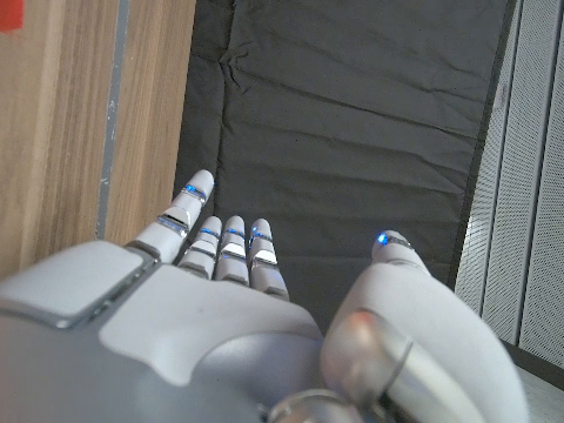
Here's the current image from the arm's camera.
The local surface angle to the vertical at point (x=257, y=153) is 8 deg.
